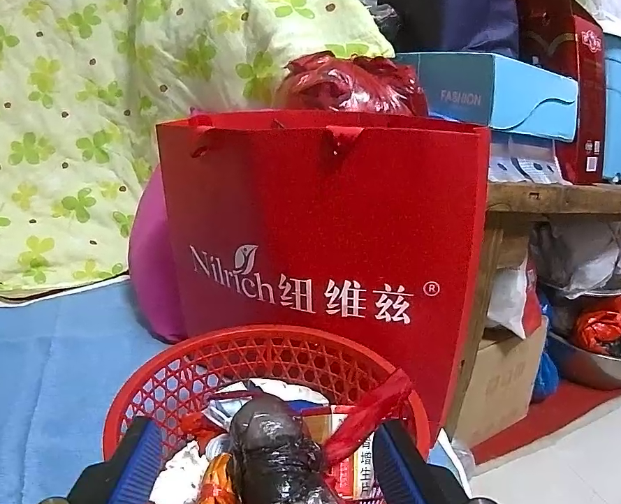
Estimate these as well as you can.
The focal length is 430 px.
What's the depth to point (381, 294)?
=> ~37.2 centimeters
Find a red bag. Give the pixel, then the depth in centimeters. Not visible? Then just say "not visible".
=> (326, 209), 35.3 centimeters
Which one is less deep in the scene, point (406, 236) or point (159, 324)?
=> Point (406, 236)
